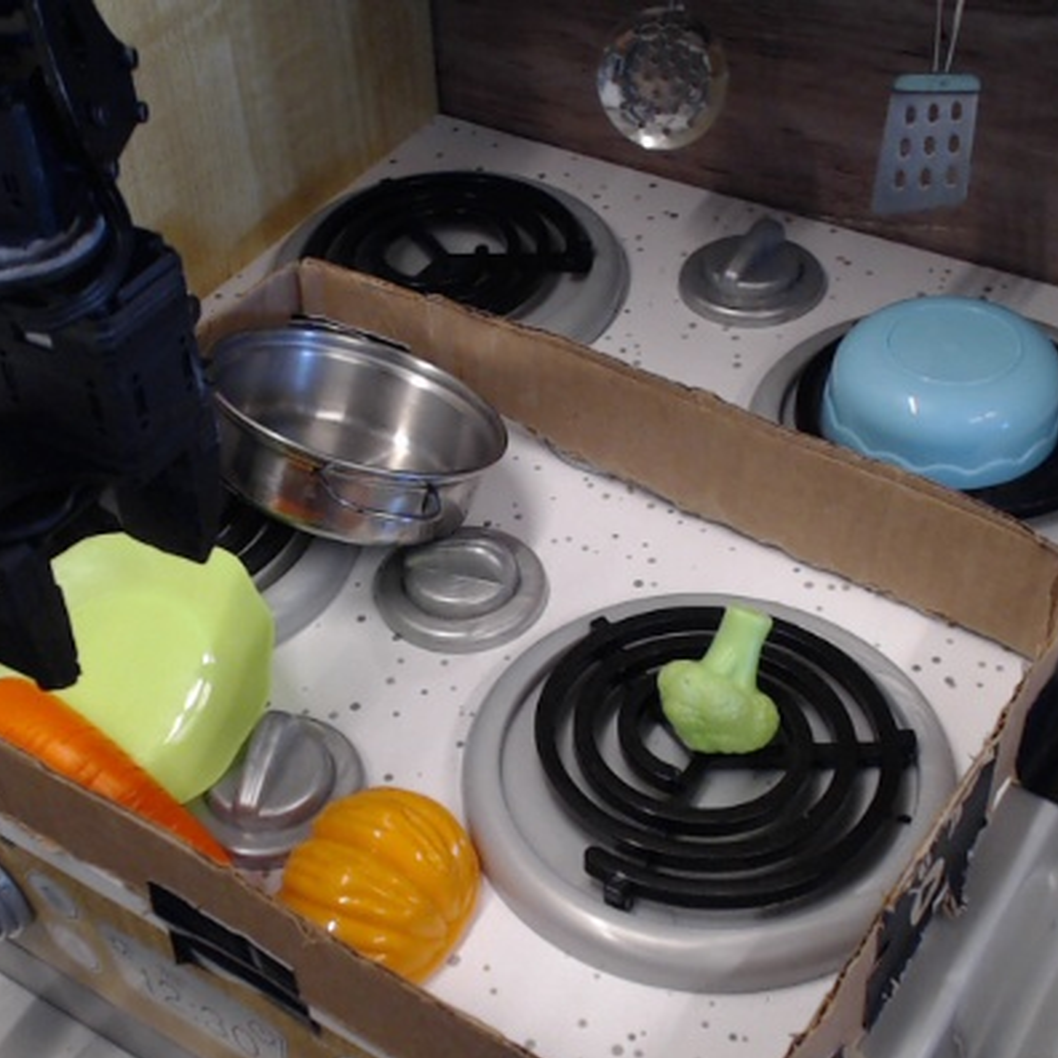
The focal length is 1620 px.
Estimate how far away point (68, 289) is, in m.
0.328
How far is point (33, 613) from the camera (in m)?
0.371
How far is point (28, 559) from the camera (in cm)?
36.3
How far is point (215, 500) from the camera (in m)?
0.422
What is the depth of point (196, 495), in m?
0.416
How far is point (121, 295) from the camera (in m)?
0.328
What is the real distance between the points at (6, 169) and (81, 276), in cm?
2.5
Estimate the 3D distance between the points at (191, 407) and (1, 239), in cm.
5.3
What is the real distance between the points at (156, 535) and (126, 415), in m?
0.096
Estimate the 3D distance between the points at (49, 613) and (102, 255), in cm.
8.6
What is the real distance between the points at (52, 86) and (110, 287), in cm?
3.9
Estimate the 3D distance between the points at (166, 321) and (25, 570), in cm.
6.6
